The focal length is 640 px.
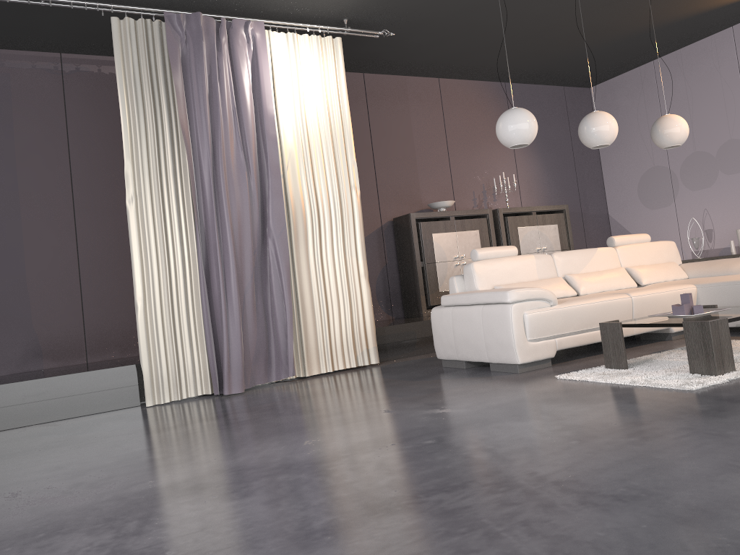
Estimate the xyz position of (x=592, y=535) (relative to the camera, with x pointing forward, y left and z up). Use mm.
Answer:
(1496, -520, -678)

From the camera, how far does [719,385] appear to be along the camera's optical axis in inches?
118

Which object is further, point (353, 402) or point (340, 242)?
point (340, 242)

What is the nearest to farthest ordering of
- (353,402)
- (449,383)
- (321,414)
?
1. (321,414)
2. (353,402)
3. (449,383)

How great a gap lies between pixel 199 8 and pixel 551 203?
4.92 m

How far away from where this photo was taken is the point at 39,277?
531 centimetres

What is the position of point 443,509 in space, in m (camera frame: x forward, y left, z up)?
(1.79, -0.20, -0.74)

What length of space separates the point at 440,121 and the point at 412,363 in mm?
3316

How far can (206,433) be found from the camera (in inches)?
129

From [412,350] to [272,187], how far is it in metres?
1.96

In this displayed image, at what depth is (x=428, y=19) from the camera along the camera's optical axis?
5.79 meters

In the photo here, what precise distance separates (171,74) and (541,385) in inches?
137

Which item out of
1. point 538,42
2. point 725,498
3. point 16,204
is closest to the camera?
point 725,498

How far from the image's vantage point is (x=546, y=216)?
748 centimetres

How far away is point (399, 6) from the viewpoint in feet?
17.9

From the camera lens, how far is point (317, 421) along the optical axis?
3.26 meters

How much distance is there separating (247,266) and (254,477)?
261 centimetres

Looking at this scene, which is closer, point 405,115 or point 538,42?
point 538,42

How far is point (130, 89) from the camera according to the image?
470 cm

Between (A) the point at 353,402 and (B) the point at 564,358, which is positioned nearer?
(A) the point at 353,402

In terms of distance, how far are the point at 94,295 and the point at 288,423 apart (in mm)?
2963

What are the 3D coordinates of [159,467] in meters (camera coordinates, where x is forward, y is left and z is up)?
(2.67, 0.88, -0.92)

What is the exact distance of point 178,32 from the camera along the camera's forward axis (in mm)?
4788
